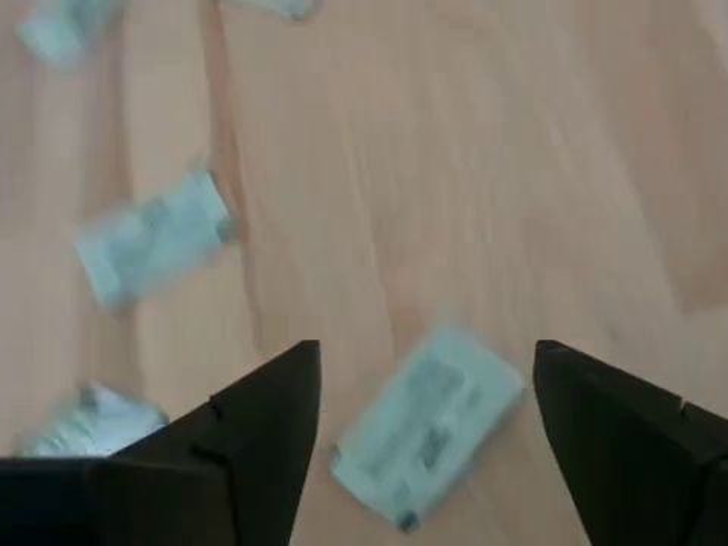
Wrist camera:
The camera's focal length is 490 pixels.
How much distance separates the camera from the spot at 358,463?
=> About 15.6cm from the camera.
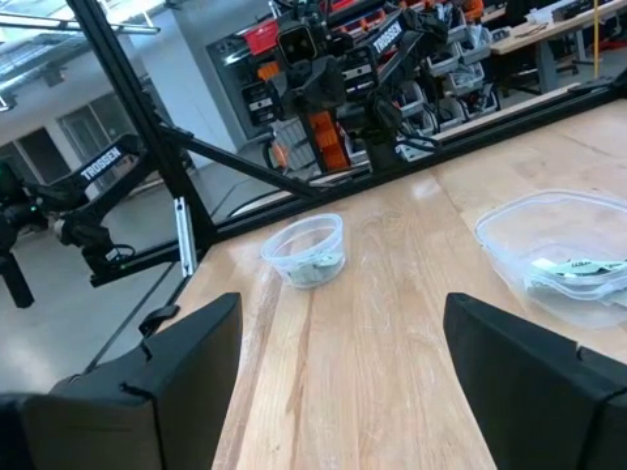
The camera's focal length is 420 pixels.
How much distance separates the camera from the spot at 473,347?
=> About 9.2cm from the camera.
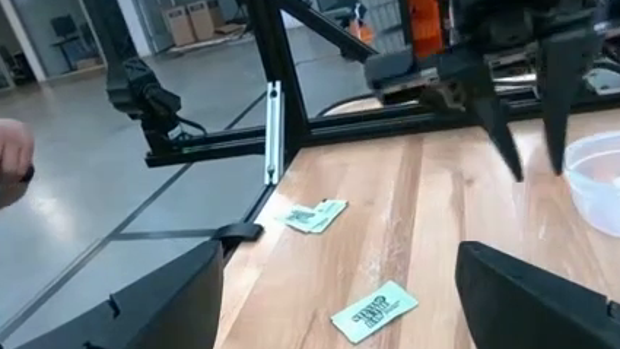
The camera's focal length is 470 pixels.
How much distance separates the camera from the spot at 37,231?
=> About 262.8cm from the camera.
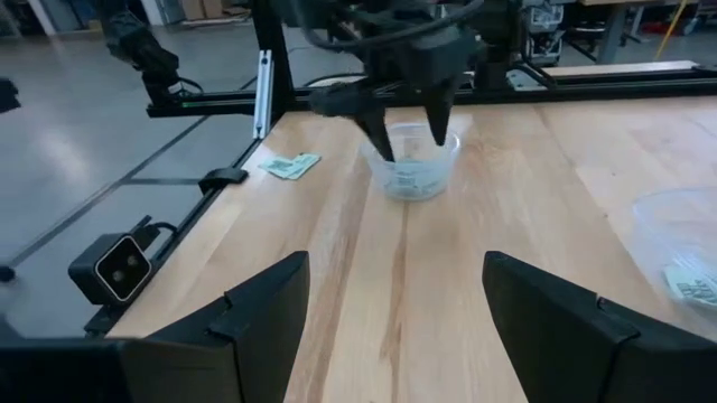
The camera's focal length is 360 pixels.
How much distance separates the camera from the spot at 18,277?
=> About 152.1cm from the camera.
